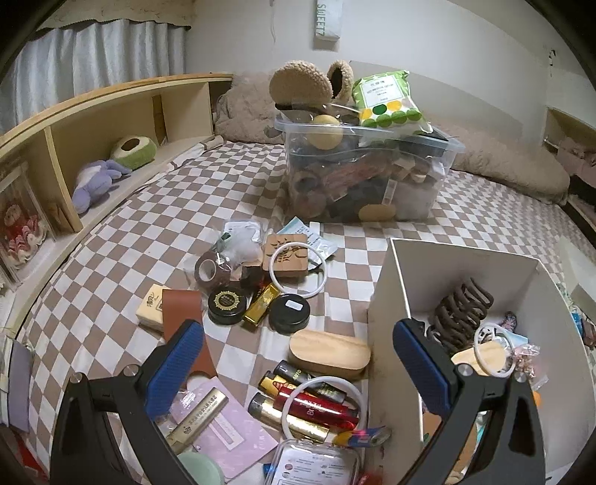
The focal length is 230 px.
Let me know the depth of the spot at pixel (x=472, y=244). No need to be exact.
40 centimetres
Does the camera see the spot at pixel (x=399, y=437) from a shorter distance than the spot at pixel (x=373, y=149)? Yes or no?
Yes
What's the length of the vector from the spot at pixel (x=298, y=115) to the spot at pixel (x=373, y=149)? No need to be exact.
14 centimetres
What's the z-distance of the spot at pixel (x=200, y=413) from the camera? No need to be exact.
16 centimetres
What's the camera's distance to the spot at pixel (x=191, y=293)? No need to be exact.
24 centimetres
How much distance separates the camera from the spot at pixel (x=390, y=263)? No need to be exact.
21 centimetres
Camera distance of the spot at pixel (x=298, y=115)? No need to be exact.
33 centimetres
